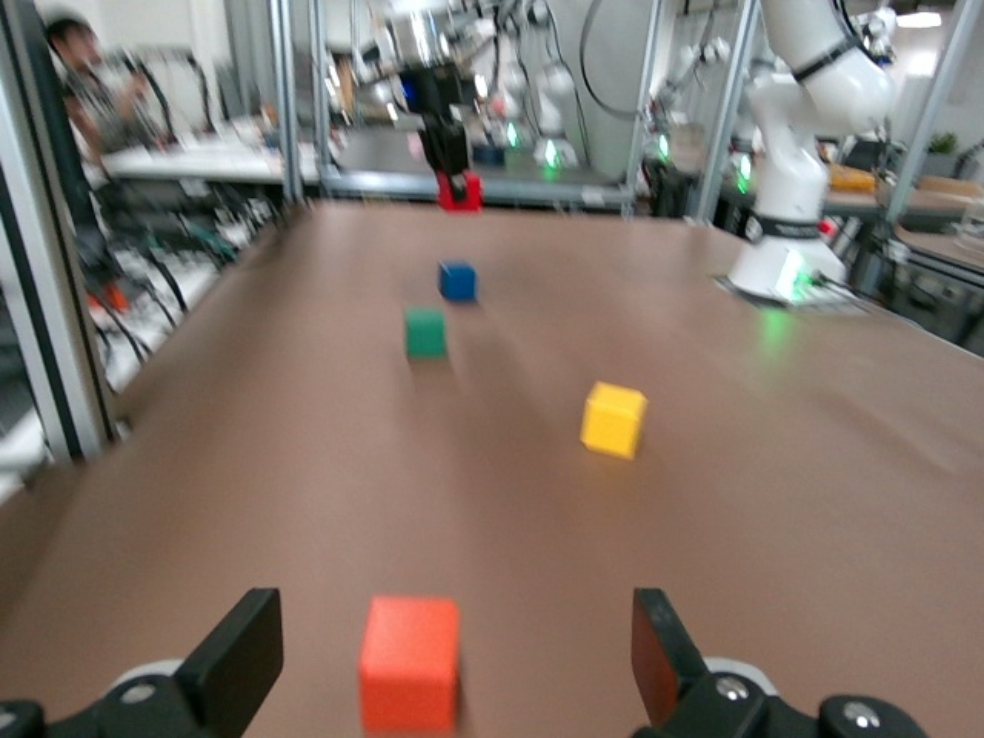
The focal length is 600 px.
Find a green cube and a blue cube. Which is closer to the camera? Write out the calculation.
Green cube: pixel (425, 323), depth ≈ 75.9 cm
Blue cube: pixel (458, 280), depth ≈ 97.7 cm
Depths: 75.9 < 97.7
Answer: green cube
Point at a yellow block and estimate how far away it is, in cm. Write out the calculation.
Location: (612, 408)
Endpoints: (605, 452), (620, 388)
Apparent span = √((620 − 605)² + (452 − 388)²) = 66 px
Actual span ≈ 6.8 cm
Distance from the camera = focal length × actual span / apparent span = 600 × 6.8 / 66 = 61.8 cm
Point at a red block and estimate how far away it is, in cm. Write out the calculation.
Location: (408, 661)
Endpoints: (360, 663), (457, 666)
Apparent span = √((457 − 360)² + (666 − 663)²) = 97 px
Actual span ≈ 5.0 cm
Distance from the camera = focal length × actual span / apparent span = 600 × 5.0 / 97 = 30.9 cm
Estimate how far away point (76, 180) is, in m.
1.002
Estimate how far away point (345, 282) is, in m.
1.040
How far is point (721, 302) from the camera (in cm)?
108.5
